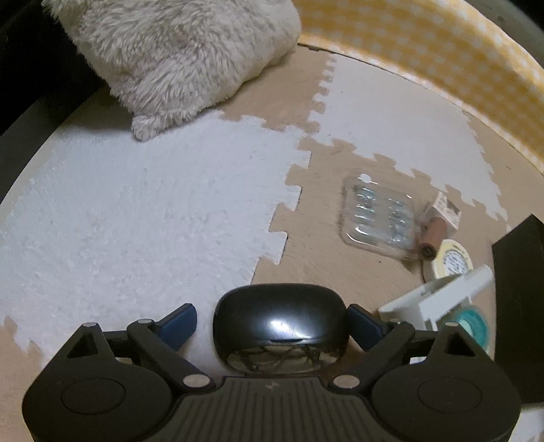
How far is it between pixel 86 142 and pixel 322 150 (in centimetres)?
26.2

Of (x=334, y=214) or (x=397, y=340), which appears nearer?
(x=397, y=340)

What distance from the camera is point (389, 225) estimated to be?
0.196m

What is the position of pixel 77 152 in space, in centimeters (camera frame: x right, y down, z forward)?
(-21.6, -10.7, 20.5)

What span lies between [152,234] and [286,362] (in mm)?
131

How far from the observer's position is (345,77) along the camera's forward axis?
0.314 metres

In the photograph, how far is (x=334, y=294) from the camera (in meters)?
0.136

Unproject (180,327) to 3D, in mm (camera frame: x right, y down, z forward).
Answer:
(-47, 41, 122)

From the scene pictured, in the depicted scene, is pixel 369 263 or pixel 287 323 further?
pixel 369 263

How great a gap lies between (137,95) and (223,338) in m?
0.218

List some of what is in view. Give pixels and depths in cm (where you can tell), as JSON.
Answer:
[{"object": "clear blister pack", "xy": [377, 211]}, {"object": "teal roll", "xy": [473, 326], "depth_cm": 14.0}, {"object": "brown tube", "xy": [433, 234], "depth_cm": 16.5}, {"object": "glossy black oval case", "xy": [282, 306], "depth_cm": 12.4}, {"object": "tape roll", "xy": [452, 262], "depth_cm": 16.8}]

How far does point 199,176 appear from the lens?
0.201 metres

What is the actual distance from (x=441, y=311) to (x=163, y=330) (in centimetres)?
14.8

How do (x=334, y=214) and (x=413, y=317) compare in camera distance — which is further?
(x=334, y=214)

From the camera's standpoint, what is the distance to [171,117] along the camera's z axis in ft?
0.682

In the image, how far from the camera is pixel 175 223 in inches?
7.11

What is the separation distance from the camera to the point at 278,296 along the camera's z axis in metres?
0.128

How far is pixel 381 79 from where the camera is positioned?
331 millimetres
